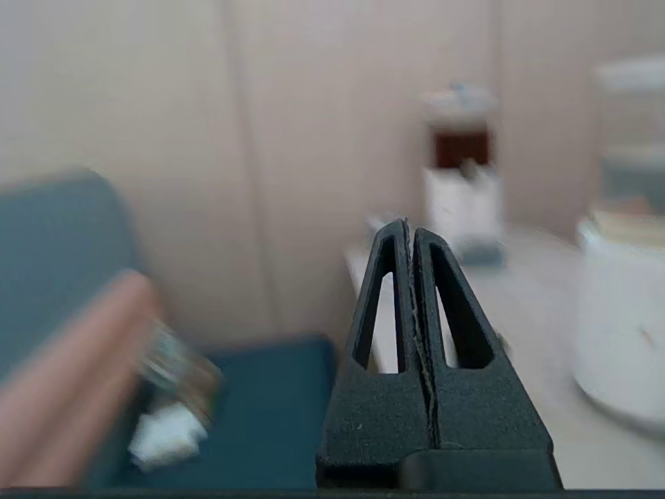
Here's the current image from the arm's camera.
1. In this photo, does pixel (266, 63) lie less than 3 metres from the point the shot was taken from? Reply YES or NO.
YES.
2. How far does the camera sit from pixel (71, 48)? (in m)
About 1.224 metres.
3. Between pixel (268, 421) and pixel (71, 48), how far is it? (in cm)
About 108.7 centimetres.
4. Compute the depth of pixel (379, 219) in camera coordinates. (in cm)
About 145.9 centimetres.
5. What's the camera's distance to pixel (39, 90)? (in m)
About 1.238 metres.
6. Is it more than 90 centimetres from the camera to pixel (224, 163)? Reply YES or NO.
YES.
